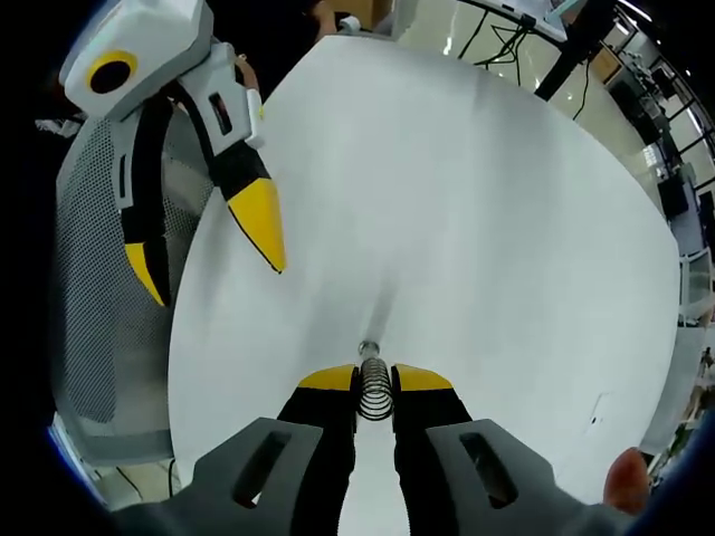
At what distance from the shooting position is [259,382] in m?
0.17

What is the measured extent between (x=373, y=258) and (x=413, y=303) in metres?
0.05

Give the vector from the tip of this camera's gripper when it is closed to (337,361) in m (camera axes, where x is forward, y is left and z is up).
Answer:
(0.055, 0.027, -0.017)

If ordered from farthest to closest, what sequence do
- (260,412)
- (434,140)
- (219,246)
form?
(434,140)
(219,246)
(260,412)

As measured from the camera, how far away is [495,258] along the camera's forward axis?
7.73 inches

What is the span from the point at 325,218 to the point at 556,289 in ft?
0.81

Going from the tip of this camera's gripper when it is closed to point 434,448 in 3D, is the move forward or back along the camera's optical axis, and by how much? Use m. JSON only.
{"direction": "back", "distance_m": 0.079}

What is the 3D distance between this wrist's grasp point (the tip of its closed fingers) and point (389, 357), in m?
0.06

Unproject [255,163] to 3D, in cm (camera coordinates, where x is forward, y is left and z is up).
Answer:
(9.6, 5.2, 4.8)

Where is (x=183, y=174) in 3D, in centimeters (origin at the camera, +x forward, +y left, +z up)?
(19.0, 20.1, 9.9)

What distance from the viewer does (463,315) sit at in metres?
0.19

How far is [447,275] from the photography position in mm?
193

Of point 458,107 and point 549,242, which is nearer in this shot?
point 549,242

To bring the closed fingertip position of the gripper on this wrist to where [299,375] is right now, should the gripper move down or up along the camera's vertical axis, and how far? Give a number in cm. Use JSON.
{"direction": "down", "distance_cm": 3.1}

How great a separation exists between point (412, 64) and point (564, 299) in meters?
0.36

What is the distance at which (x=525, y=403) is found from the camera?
0.568 feet

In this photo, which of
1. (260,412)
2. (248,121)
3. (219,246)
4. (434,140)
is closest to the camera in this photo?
(248,121)

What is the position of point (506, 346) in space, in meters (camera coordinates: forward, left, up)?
(0.183, -0.130, -0.077)

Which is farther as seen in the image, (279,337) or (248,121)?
(279,337)

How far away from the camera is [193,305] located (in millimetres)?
184

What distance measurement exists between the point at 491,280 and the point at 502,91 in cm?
28.8

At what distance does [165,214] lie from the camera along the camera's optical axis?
0.19 metres

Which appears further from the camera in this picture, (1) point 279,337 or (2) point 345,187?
(2) point 345,187

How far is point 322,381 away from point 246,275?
140mm

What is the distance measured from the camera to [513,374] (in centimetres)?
17.9

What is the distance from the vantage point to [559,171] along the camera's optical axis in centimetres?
21.6

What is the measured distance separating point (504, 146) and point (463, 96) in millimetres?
87
